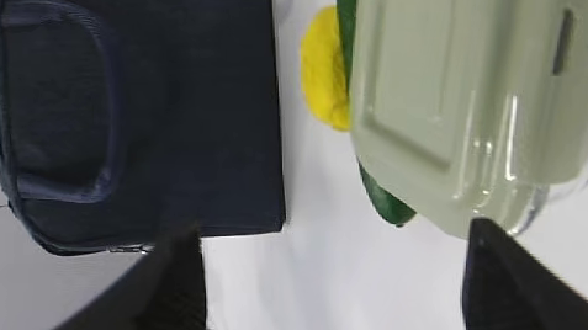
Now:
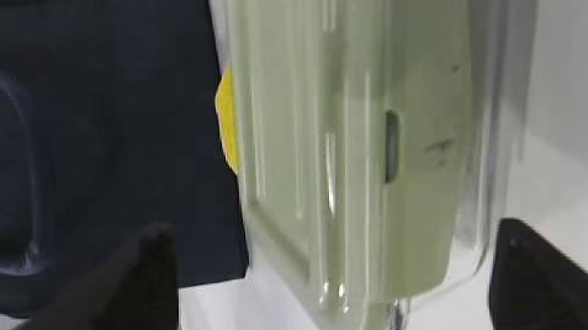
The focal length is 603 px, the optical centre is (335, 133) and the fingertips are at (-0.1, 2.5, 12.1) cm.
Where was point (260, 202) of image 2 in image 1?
[378, 117]
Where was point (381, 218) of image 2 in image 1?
[544, 107]
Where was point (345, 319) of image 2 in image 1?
[487, 201]
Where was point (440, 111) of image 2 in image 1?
out of view
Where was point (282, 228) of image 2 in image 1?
[408, 136]
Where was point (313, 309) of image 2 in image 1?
[446, 202]
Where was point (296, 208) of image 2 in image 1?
[432, 114]
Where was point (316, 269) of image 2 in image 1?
[458, 162]
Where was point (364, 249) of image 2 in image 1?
[521, 135]
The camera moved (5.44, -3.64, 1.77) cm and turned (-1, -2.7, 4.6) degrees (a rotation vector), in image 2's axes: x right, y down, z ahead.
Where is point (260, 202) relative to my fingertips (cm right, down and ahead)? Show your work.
In image 1: (378, 117)
Lens distortion: small
Without the rotation = (378, 117) rotated by (1, 2.7, -4.6) degrees = (405, 102)
Shift in x = 405 − 260 = 145 px
Pixels from centre = 405 − 335 = 70 px
Depth = (focal length × move right − pixels from centre × move ahead) / shift = (603 × 5.44 − 70 × 1.77) / 145 = (3280.32 − 123.9) / 145 = 3156.42 / 145 = 21.8 cm
Right of the camera = (x − centre x) × depth / focal length = (260 − 335) × 21.8 / 603 = -2.7 cm
Down from the camera = (y − centre y) × depth / focal length = (202 − 133) × 21.8 / 603 = 2.5 cm
From the fingertips = (right, down, depth) − fingertips = (-2.7, 2.5, 21.8) − (-0.1, 2.5, 12.1) = (-2.6, 0.0, 9.7) cm
If I closed now, would that point be between the fingertips? no
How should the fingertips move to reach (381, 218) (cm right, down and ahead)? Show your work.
In image 1: (544, 107)
Lens distortion: small
Without the rotation = (544, 107) rotated by (1, 2.7, -4.6) degrees = (573, 78)
Shift in x = 573 − 381 = 192 px
Pixels from centre = 573 − 335 = 238 px
Depth = (focal length × move right − pixels from centre × move ahead) / shift = (603 × 5.44 − 238 × 1.77) / 192 = (3280.32 − 421.26) / 192 = 2859.06 / 192 = 14.9 cm
Right of the camera = (x − centre x) × depth / focal length = (381 − 335) × 14.9 / 603 = 1.1 cm
Down from the camera = (y − centre y) × depth / focal length = (218 − 133) × 14.9 / 603 = 2.1 cm
From the fingertips = (right, down, depth) − fingertips = (1.1, 2.1, 14.9) − (-0.1, 2.5, 12.1) = (1.2, -0.4, 2.8) cm
If I closed now, would that point be between the fingertips? no
